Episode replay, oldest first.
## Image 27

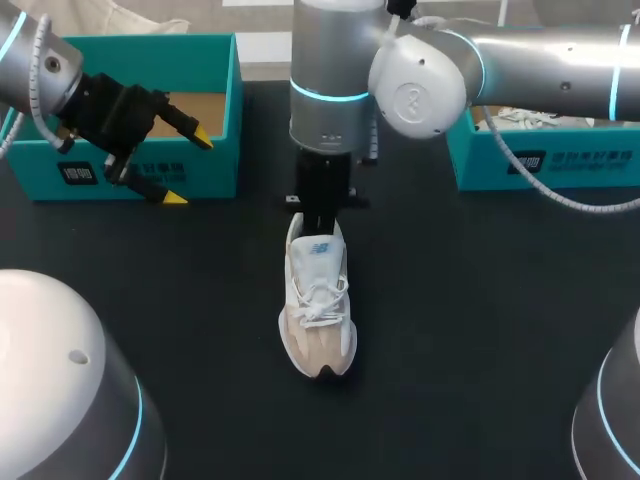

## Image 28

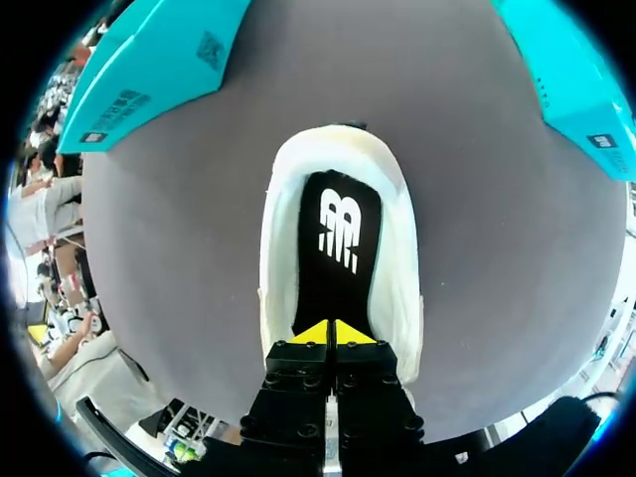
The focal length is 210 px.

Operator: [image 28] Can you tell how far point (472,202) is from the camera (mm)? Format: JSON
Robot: {"result_mm": 169}
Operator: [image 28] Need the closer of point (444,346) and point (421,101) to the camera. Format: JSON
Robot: {"result": "point (421,101)"}
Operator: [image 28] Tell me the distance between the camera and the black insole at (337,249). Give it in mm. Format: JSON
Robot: {"result_mm": 141}
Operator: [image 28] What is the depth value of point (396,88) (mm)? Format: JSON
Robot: {"result_mm": 153}
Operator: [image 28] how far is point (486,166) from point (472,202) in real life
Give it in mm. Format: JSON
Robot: {"result_mm": 43}
